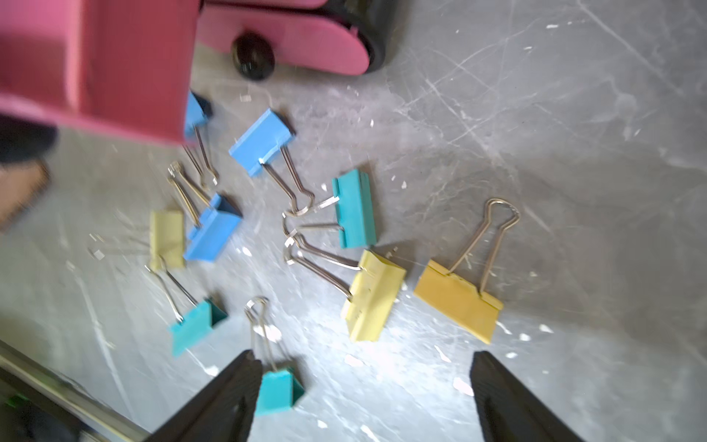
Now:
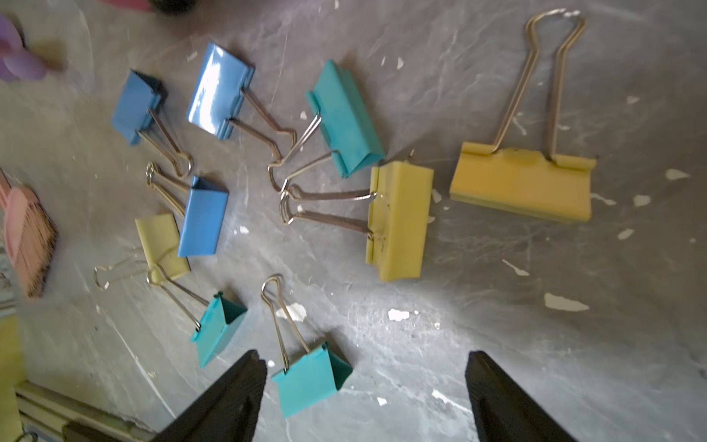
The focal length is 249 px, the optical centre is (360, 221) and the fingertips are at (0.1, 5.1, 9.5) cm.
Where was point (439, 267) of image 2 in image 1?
[392, 336]
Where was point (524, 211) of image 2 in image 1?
[456, 320]
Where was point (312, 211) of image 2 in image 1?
[310, 260]
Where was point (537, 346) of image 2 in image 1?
[442, 412]
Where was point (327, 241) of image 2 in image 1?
[314, 287]
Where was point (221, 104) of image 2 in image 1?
[261, 152]
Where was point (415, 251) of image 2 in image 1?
[379, 322]
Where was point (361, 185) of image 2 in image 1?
[353, 256]
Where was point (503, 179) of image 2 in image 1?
[448, 295]
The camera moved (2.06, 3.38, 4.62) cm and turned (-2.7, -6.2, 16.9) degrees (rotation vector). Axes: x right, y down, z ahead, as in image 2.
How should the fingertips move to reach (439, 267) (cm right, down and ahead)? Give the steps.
Match in image 1: (392, 336)
Lens distortion: small, but non-square pixels can throw off triangulation
Estimated depth ≈ 13.3 cm
Right of the camera ≈ 4.2 cm
Down from the camera ≈ 2.3 cm
From the fingertips = (right, down, depth) - fingertips = (4.2, 2.3, 13.3) - (0.1, 5.1, 9.5) = (4.1, -2.8, 3.8) cm
If I closed now, would that point be between the fingertips? no
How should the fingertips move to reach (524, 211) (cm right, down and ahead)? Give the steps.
Match in image 1: (456, 320)
Lens distortion: small, but non-square pixels can throw off triangulation
Estimated depth ≈ 10.6 cm
Right of the camera = (x - centre x) * depth / focal length = (524 - 360) * 10.6 / 249 = 7.0 cm
Down from the camera = (y - centre y) * depth / focal length = (211 - 221) * 10.6 / 249 = -0.4 cm
From the fingertips = (right, down, depth) - fingertips = (7.0, -0.4, 10.6) - (0.1, 5.1, 9.5) = (6.9, -5.5, 1.1) cm
If I closed now, would that point be between the fingertips? no
